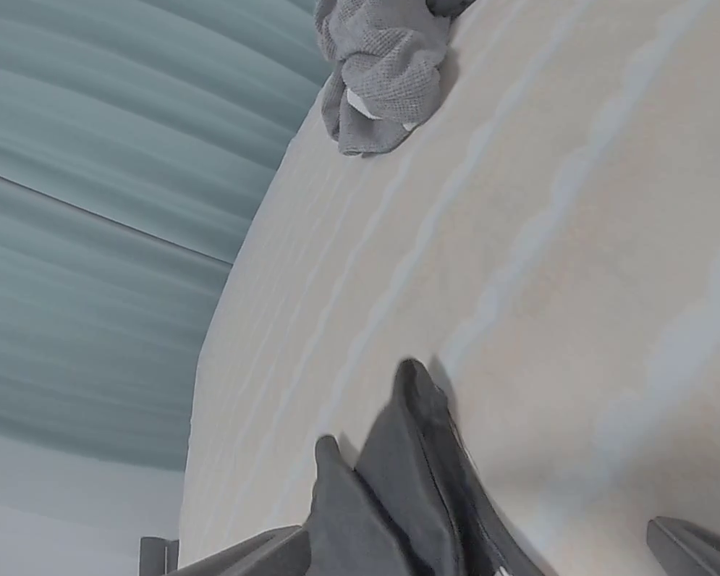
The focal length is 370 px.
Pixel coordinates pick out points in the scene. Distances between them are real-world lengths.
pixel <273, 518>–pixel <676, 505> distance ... 12 inches
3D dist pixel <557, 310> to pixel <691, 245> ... 2 inches
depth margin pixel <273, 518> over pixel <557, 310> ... 7 inches
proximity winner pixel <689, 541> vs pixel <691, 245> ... pixel <689, 541>
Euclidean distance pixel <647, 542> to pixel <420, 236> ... 7 inches
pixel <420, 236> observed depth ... 8 inches
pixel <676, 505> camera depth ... 2 inches
